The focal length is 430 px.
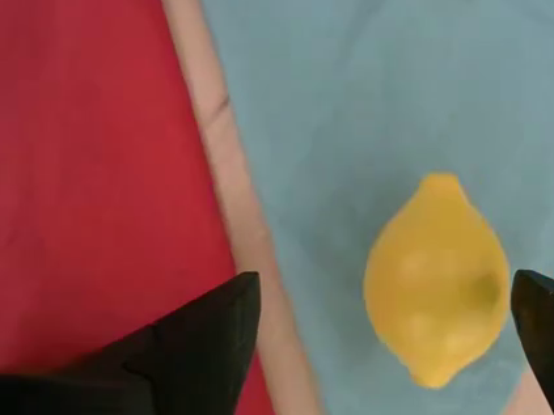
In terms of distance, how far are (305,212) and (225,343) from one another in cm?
6.9

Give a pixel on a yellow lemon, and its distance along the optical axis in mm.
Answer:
[434, 279], 111 mm

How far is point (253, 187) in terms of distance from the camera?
0.144 metres

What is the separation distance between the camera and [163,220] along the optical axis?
141 millimetres

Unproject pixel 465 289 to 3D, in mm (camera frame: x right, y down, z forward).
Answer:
(52, 23, 110)

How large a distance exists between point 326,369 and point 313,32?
0.115 meters

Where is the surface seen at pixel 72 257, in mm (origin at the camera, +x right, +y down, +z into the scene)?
(-64, 16, 143)

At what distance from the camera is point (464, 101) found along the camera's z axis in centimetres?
14.1

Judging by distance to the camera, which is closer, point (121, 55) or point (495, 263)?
point (495, 263)

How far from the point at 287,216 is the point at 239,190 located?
18mm

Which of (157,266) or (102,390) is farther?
(157,266)

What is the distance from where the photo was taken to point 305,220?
14.3 cm

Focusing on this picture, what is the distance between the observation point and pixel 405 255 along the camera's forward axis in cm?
11.5

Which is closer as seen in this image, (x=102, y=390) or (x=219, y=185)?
(x=102, y=390)

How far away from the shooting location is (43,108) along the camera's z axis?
0.472ft

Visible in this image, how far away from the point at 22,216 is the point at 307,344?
0.100m

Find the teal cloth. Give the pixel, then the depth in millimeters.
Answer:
(346, 93), 142 millimeters

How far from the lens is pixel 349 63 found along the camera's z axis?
5.58 inches

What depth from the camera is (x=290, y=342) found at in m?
0.145
